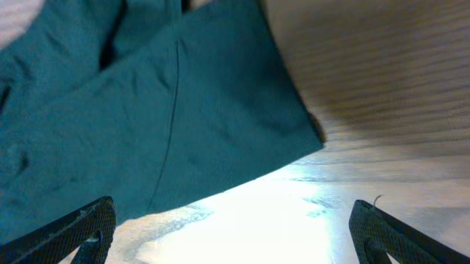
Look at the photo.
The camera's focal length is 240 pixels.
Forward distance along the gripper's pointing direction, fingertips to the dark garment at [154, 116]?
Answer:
116 mm
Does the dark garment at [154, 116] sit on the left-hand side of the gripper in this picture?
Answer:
yes
